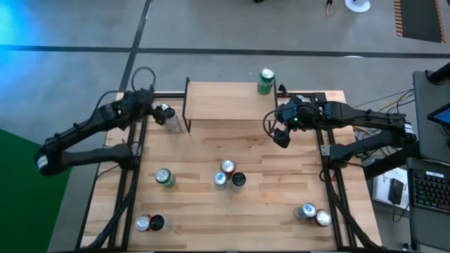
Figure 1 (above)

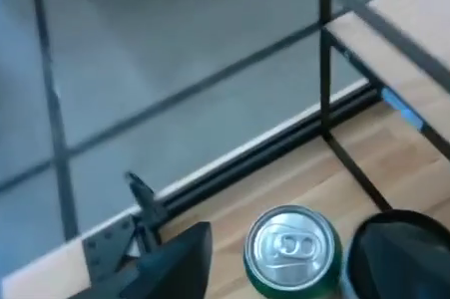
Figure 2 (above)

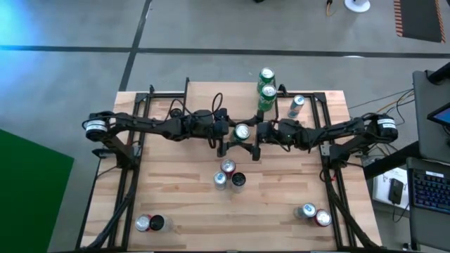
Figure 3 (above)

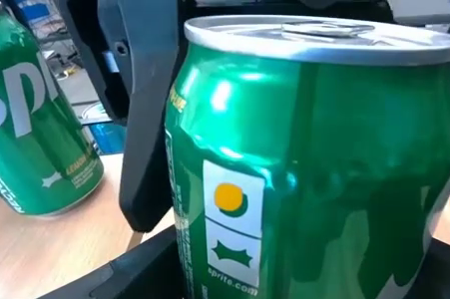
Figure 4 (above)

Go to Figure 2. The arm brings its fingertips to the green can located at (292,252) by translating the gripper 0.4 in to the right, 2.2 in down and 3.0 in forward.
